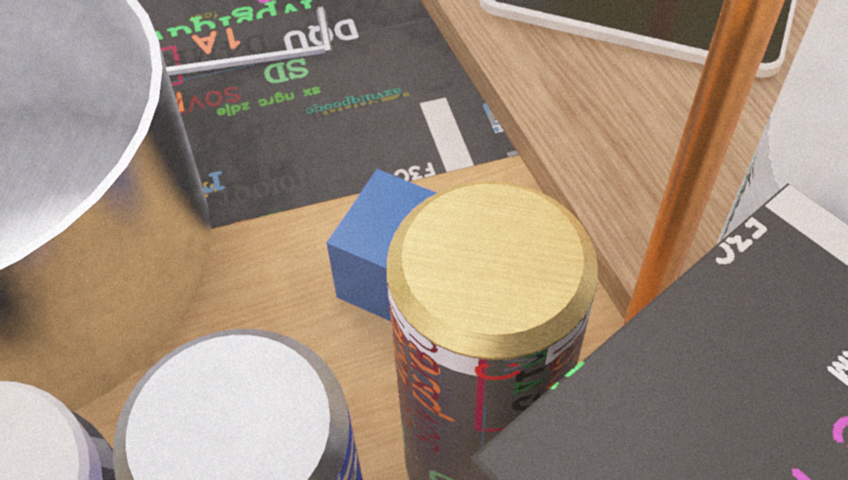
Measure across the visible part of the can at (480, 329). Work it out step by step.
Physical size ≈ 5.0 cm
Edges: (393, 338), (588, 319)
Size in the image = √((588 − 393)² + (338 − 319)²) = 196 px
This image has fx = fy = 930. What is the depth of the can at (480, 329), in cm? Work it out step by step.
Distance from the camera = focal length × physical size / size in the image = 930 × 5.0 / 196 = 23.7 cm
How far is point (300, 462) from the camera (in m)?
0.200
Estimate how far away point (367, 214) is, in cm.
35.5
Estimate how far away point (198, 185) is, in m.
0.380
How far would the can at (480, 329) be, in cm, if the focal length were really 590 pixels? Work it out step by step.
Distance from the camera = focal length × physical size / size in the image = 590 × 5.0 / 196 = 15.1 cm
